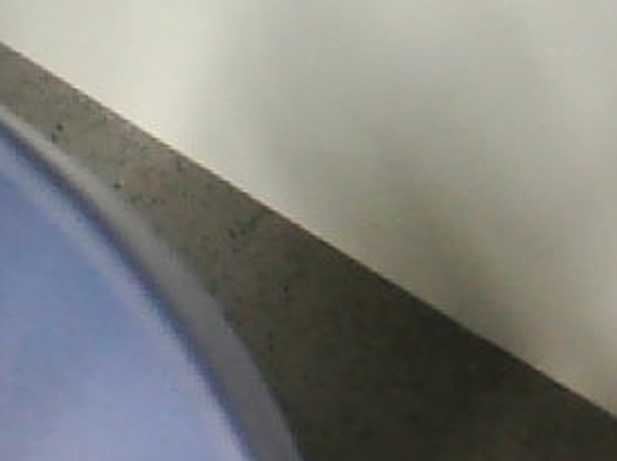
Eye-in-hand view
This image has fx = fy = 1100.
Depth reading at the surface at (x=288, y=310)?
a) 26 inches
b) 42 inches
c) 67 inches
d) 16 inches
-> d)
Could you estimate how far the surface at (x=177, y=41) is from the camera?
a) 34 inches
b) 17 inches
c) 24 inches
d) 12 inches
-> b)
How far back from the lens is the surface at (x=394, y=335)?
a) 16 inches
b) 8 inches
c) 29 inches
-> a)
Is the surface at (x=96, y=453) nearer to the point the photo was taken from than the surface at (x=355, y=215)?
a) No
b) Yes
-> b)
Guess how far the surface at (x=516, y=242) is from the lens.
a) 15 inches
b) 24 inches
-> a)
